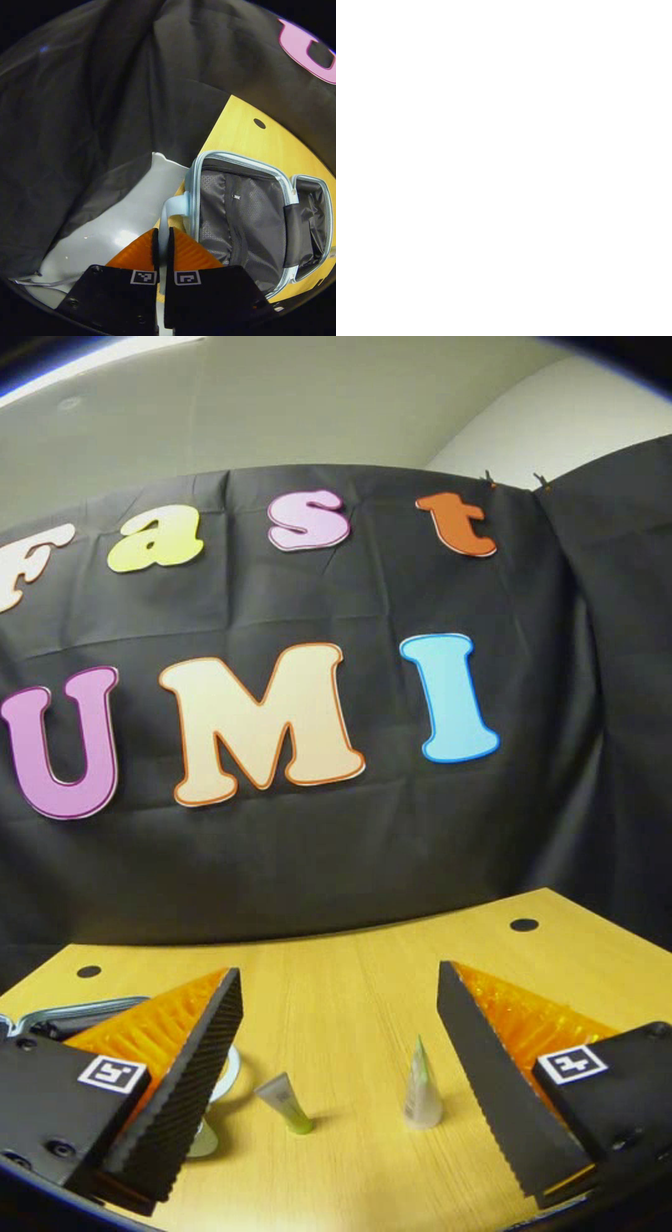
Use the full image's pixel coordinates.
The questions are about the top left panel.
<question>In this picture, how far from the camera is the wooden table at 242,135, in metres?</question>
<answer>0.363 metres</answer>
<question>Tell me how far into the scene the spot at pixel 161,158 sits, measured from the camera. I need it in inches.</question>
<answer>42.5 inches</answer>
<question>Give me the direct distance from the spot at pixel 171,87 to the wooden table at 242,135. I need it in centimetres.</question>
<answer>43.5 centimetres</answer>
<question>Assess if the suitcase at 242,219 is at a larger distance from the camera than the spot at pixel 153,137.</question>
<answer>No</answer>
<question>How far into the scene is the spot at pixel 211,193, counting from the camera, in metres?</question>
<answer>0.214 metres</answer>
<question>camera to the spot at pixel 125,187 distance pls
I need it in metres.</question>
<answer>0.847 metres</answer>
